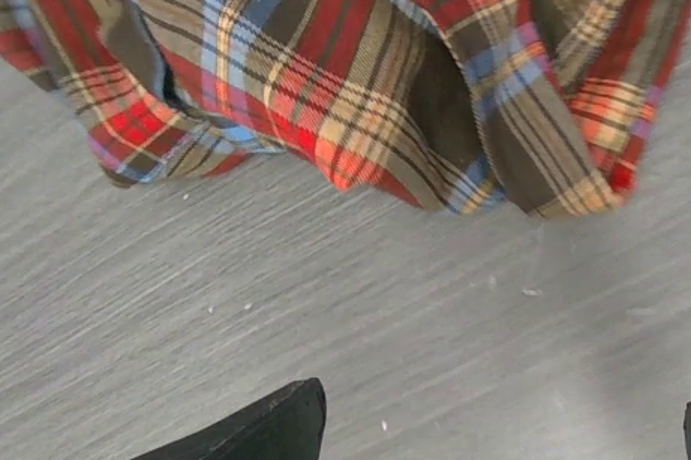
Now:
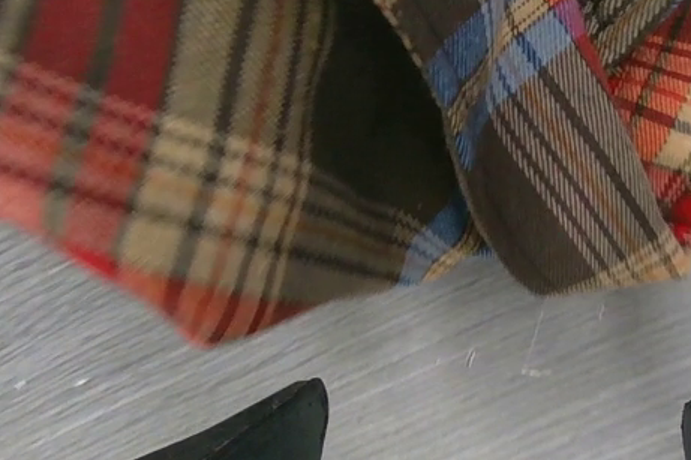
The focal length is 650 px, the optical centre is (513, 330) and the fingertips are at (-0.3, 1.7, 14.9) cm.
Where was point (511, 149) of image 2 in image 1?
[509, 124]
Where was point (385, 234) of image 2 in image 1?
[440, 170]
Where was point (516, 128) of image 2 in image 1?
[512, 113]
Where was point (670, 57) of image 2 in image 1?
[598, 87]
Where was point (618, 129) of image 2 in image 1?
[568, 117]
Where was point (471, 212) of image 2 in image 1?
[489, 160]
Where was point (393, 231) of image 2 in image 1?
[445, 175]
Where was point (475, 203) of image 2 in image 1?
[488, 148]
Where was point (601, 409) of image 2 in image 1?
[575, 317]
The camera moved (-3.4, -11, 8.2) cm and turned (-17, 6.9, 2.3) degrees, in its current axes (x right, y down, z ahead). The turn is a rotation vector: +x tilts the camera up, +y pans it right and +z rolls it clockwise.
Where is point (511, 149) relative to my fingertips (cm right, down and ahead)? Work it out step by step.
In image 1: (509, 124)
Lens distortion: small
Corrected for the turn = (509, 124) rotated by (17, -6.9, -2.3) degrees = (409, -120)
Parallax in y = -120 - 149 = -269 px
Pixels from centre = -120 - 330 = -450 px
Depth = (focal length · move down - pixels from centre · move ahead) / parallax = (650 · (-11) - (-450) · 8.2) / (-269) = (-7150 - (-3690)) / (-269) = -3460 / (-269) = 12.9 cm
Right of the camera = (x - centre x) · depth / focal length = (511 - 513) · 12.9 / 650 = 0.0 cm
Down from the camera = (y - centre y) · depth / focal length = (149 - 330) · 12.9 / 650 = -3.6 cm
Offset = (right, down, depth) - fingertips = (0.0, -3.6, 12.9) - (-0.3, 1.7, 14.9) = (0.3, -5.3, -2.0) cm
If I closed now, would that point be between the fingertips? no
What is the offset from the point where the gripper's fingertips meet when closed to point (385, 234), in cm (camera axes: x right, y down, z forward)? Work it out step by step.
In image 1: (440, 170)
Lens distortion: small
Corrected for the turn = (440, 170) rotated by (17, -6.9, -2.3) degrees = (332, -60)
Parallax in y = -60 - 234 = -294 px
Pixels from centre = -60 - 330 = -390 px
Depth = (focal length · move down - pixels from centre · move ahead) / parallax = (650 · (-11) - (-390) · 8.2) / (-294) = (-7150 - (-3198)) / (-294) = -3952 / (-294) = 13.4 cm
Right of the camera = (x - centre x) · depth / focal length = (385 - 513) · 13.4 / 650 = -2.6 cm
Down from the camera = (y - centre y) · depth / focal length = (234 - 330) · 13.4 / 650 = -2.0 cm
Offset = (right, down, depth) - fingertips = (-2.6, -2.0, 13.4) - (-0.3, 1.7, 14.9) = (-2.3, -3.7, -1.5) cm
If I closed now, would that point be between the fingertips? no
